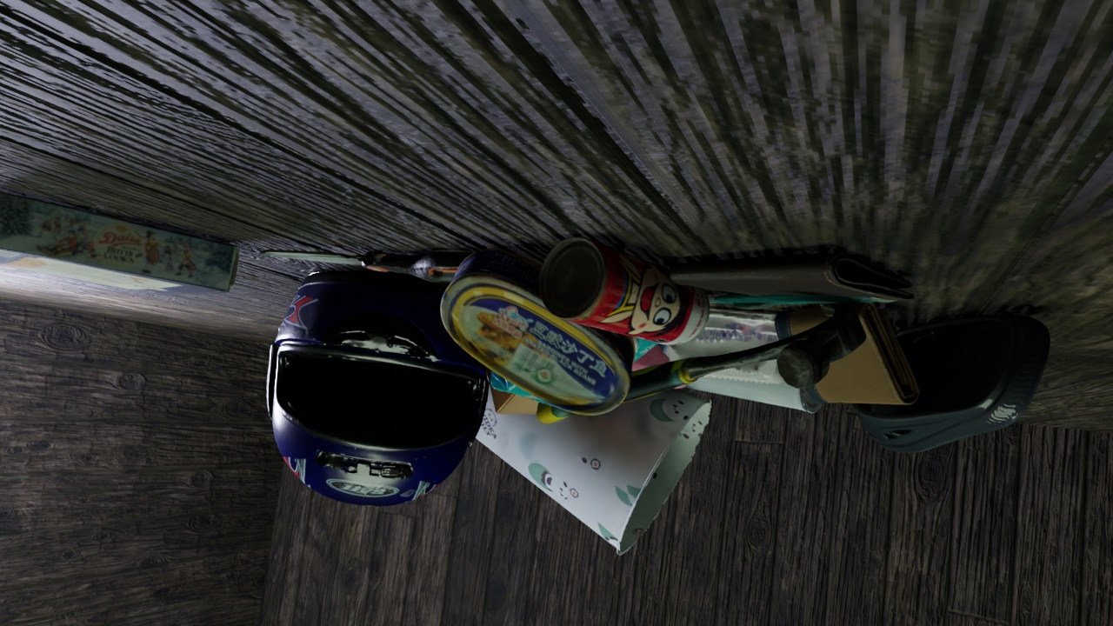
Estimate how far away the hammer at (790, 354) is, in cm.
66.1
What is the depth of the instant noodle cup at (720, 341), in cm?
80.4
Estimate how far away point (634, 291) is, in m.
0.52
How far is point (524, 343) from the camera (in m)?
0.55
